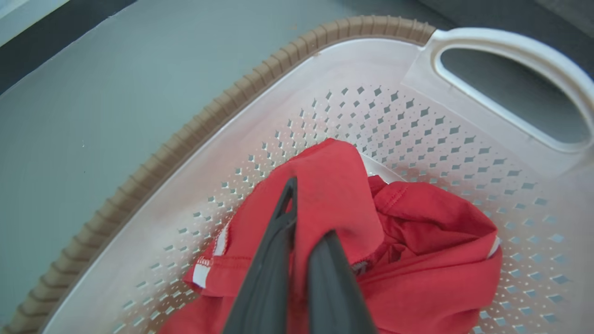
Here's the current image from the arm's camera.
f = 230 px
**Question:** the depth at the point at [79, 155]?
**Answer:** Roughly 0.251 m

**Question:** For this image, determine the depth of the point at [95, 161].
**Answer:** Roughly 0.251 m

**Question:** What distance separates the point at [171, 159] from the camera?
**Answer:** Roughly 0.111 m

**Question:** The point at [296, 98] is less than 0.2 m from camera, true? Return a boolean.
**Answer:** True

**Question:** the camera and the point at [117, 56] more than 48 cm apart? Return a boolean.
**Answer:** False

